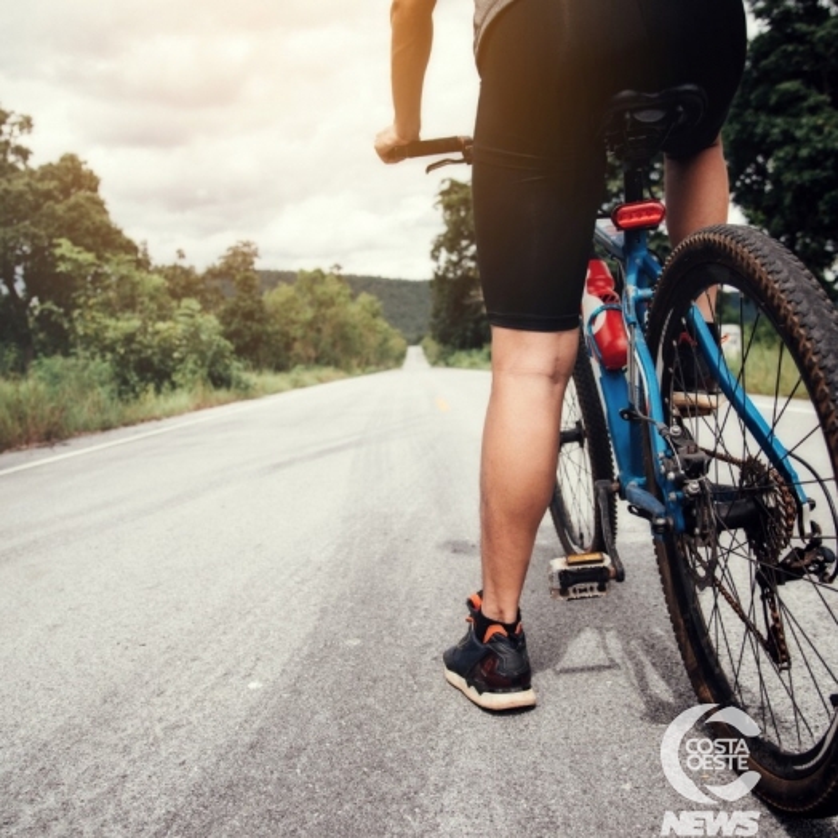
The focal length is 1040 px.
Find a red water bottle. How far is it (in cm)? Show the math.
Position in the image: (603, 317)
Edges: (594, 259), (613, 368)
Apparent span = √((613 - 594)² + (368 - 259)²) = 111 px
Actual span ≈ 17.1 cm
Depth = focal length · actual span / apparent span = 1040 · 17.1 / 111 = 160.2 cm
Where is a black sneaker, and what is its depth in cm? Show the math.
Position in the image: (491, 666)
Edges: (467, 603), (517, 707)
Apparent span = √((517 - 467)² + (707 - 603)²) = 115 px
Actual span ≈ 15.9 cm
Depth = focal length · actual span / apparent span = 1040 · 15.9 / 115 = 143.8 cm
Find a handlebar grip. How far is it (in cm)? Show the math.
Position in the image: (432, 147)
Edges: (392, 152), (470, 143)
Apparent span = √((470 - 392)² + (152 - 143)²) = 79 px
Actual span ≈ 11.9 cm
Depth = focal length · actual span / apparent span = 1040 · 11.9 / 79 = 156.7 cm
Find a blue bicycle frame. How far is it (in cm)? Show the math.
Position in the image: (645, 394)
Edges: (610, 224), (683, 531)
Apparent span = √((683 - 610)² + (531 - 224)²) = 316 px
Actual span ≈ 45.1 cm
Depth = focal length · actual span / apparent span = 1040 · 45.1 / 316 = 148.4 cm
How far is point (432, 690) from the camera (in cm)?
149.1
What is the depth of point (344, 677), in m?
1.538
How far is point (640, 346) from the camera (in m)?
1.448
